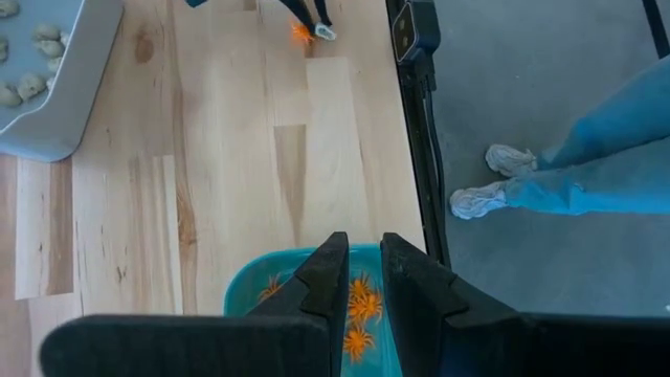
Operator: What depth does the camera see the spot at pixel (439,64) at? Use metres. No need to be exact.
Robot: 1.30 m
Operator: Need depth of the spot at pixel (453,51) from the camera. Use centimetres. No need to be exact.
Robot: 131 cm
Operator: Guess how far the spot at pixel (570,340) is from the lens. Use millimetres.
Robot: 35 mm
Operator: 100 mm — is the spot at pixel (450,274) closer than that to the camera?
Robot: yes
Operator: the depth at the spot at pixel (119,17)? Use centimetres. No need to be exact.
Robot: 32 cm
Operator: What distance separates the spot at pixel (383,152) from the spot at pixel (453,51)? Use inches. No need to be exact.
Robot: 46 in
